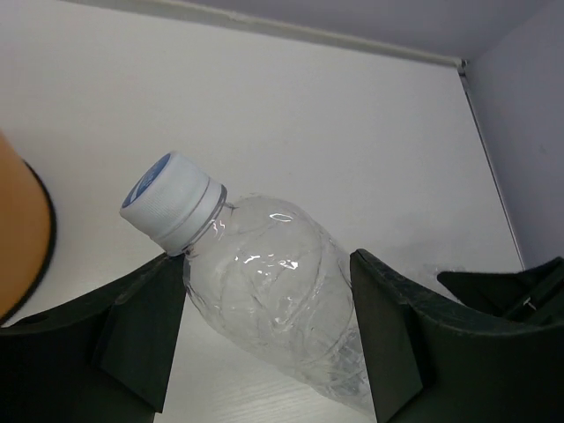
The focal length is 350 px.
Input: I'd like the distance from the camera to the spot at (461, 43).
Output: The camera's distance to the spot at (461, 43) comes out to 0.723 metres.
Input: What's the camera depth reading for the spot at (173, 408)?
Output: The z-distance from the camera to the spot at (173, 408) is 0.366 metres.
Input: Tell me how far into the scene the spot at (508, 22) sits, measured from the camera.
Output: Seen from the camera, the spot at (508, 22) lies at a depth of 0.682 metres.
Input: Given 0.9 metres, is the spot at (144, 105) nearer the camera than that?
Output: Yes
Input: Estimate how far from the lens the spot at (235, 15) is.
Output: The spot at (235, 15) is at a depth of 0.555 metres.
